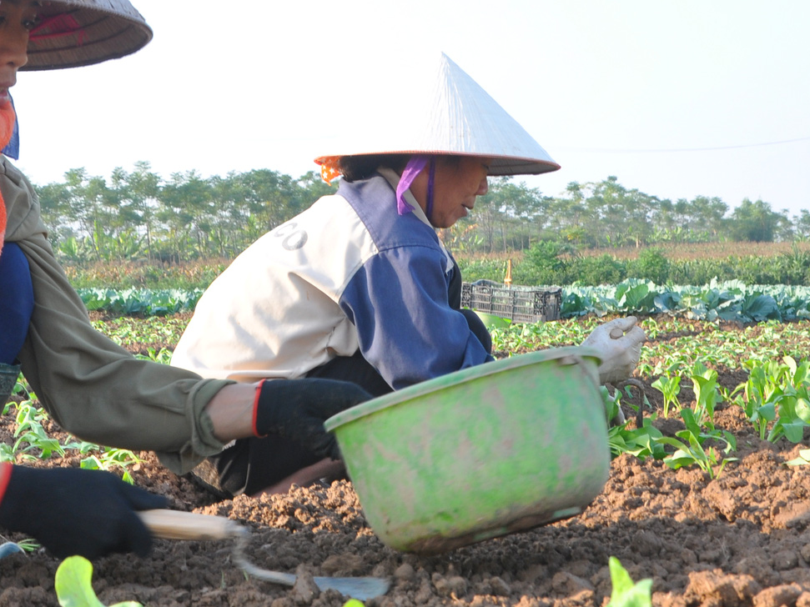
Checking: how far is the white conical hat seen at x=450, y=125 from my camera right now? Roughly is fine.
Maybe 2.1 m.
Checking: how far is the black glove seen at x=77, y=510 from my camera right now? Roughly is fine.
Maybe 1.4 m.
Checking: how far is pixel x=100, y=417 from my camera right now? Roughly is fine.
Maybe 1.8 m.
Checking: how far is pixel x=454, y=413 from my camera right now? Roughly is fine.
Maybe 1.4 m.
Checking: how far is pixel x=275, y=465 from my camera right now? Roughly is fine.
Maybe 2.1 m.
